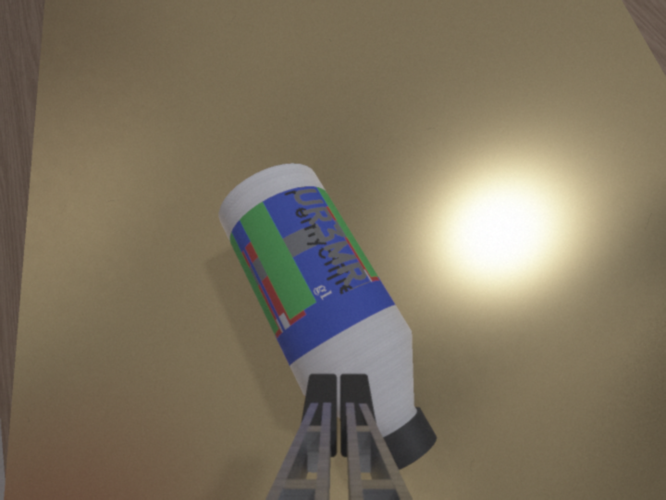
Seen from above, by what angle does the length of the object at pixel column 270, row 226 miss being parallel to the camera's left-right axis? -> 61 deg
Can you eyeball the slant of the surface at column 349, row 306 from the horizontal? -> 18 deg
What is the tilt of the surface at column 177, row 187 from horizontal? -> 0 deg
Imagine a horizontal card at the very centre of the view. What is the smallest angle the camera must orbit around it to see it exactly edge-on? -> 73 deg
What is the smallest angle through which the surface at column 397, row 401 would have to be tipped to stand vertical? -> 51 deg
